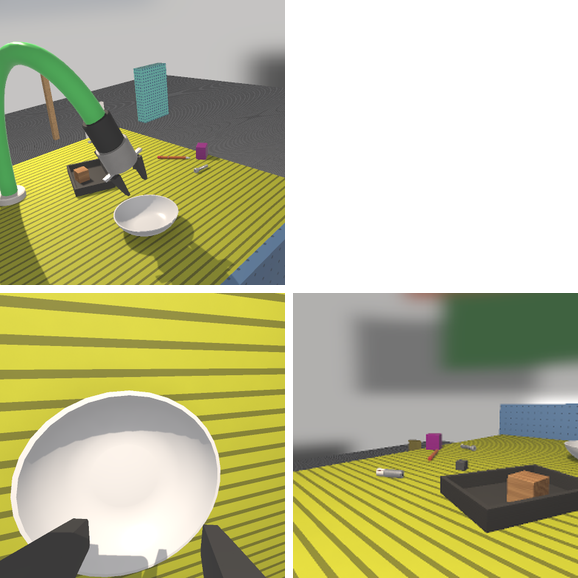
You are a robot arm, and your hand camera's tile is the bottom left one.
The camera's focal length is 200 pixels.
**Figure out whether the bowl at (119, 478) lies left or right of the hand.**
For the bowl at (119, 478), it's left.

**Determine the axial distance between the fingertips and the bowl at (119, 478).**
95 mm or so.

